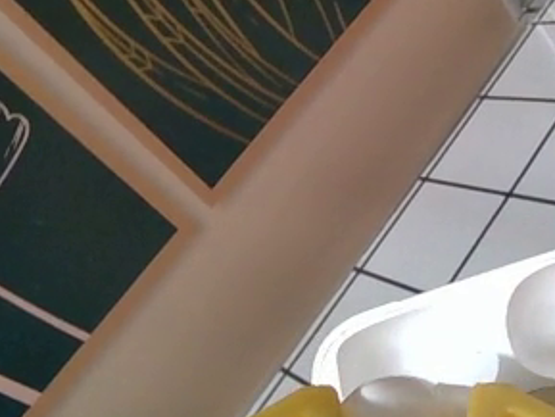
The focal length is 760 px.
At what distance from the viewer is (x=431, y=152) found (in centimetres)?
68.3

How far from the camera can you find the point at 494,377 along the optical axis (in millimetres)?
105

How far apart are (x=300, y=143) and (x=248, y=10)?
0.13 m

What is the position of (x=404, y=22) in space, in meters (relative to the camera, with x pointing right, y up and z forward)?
(0.125, 0.184, 0.732)

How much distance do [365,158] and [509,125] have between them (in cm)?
15.2

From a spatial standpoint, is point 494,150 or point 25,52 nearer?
point 25,52

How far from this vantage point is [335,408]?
3.42 inches

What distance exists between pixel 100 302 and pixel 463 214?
29.2cm

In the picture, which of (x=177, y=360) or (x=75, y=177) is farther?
(x=177, y=360)

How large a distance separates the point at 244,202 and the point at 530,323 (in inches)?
22.49

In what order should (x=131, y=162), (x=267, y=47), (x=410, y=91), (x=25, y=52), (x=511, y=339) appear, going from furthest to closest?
(x=410, y=91) → (x=267, y=47) → (x=131, y=162) → (x=25, y=52) → (x=511, y=339)

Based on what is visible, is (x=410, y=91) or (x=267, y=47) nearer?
(x=267, y=47)

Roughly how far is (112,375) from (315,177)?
239 mm

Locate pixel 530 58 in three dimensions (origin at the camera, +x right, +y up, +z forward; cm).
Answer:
(23.4, 13.9, 67.2)

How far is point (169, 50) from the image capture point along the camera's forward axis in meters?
0.62

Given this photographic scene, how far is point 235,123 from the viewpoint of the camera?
0.66 meters

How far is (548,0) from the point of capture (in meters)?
0.74

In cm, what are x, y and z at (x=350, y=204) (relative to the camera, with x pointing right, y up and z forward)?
(7.0, 0.4, 72.2)

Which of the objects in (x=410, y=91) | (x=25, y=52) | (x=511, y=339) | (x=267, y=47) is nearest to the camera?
(x=511, y=339)

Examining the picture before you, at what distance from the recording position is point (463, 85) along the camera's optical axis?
0.72 metres

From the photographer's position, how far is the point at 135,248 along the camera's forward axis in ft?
2.06

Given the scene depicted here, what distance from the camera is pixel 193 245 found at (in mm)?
652

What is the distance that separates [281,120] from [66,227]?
0.20 m
